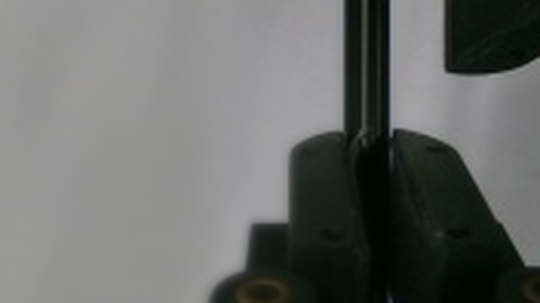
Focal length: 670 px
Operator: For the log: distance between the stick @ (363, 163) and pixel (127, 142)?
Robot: approximately 150 millimeters
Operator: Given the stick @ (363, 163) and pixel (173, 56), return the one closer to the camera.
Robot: the stick @ (363, 163)
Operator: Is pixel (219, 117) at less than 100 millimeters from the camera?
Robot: no
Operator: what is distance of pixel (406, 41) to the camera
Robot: approximately 219 millimeters
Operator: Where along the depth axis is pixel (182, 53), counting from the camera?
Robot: approximately 229 millimeters
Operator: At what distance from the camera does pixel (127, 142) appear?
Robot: approximately 225 millimeters
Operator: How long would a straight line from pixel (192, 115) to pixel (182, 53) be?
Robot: approximately 22 millimeters
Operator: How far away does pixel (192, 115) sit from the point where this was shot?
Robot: approximately 224 millimeters
